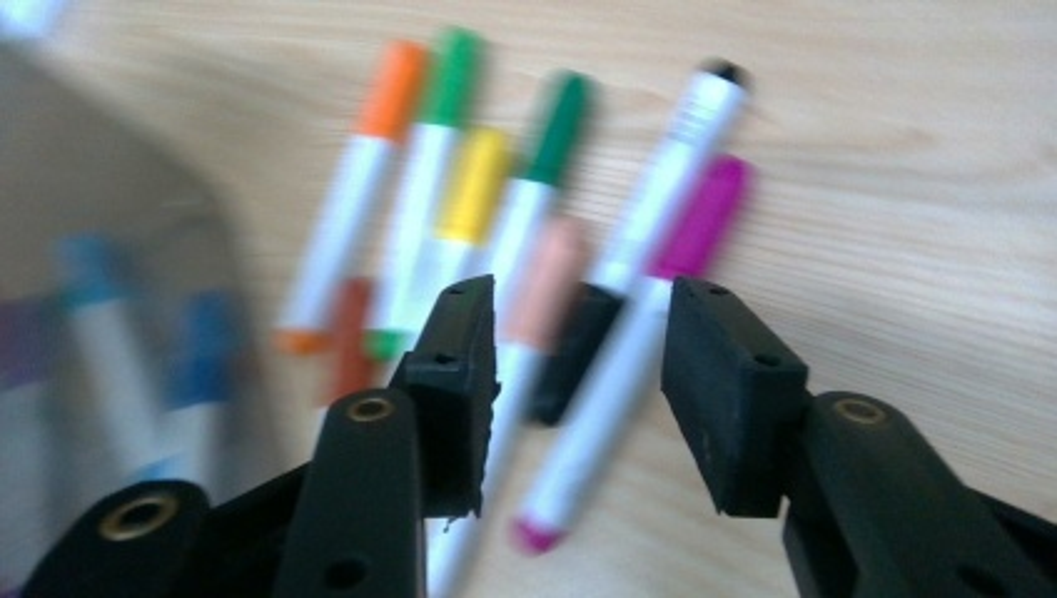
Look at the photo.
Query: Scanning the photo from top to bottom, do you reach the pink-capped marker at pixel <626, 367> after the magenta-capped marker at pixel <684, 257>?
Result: Yes.
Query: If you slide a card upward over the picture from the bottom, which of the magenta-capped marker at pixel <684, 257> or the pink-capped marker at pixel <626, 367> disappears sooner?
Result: The pink-capped marker.
